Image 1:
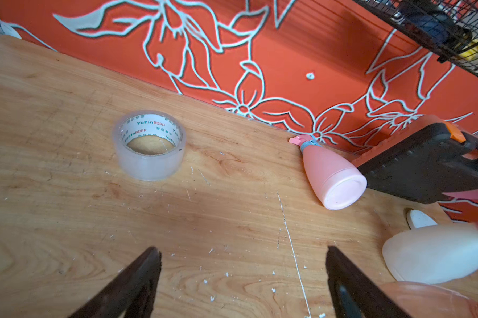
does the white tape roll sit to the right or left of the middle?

left

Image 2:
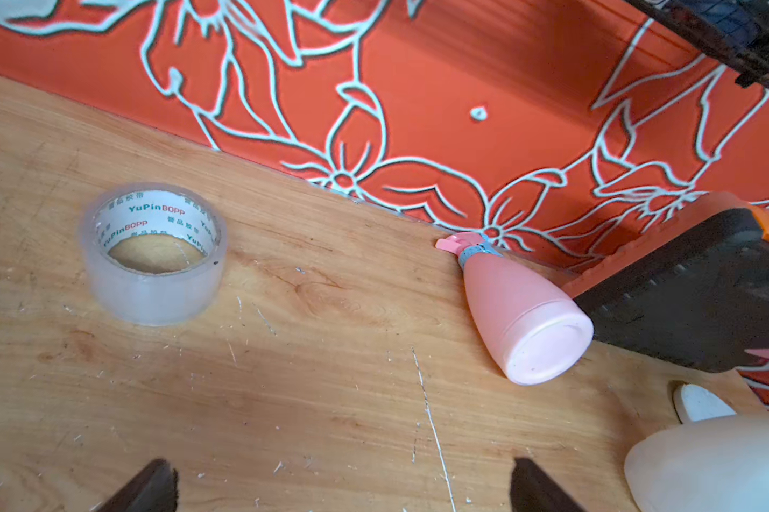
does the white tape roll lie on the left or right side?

left

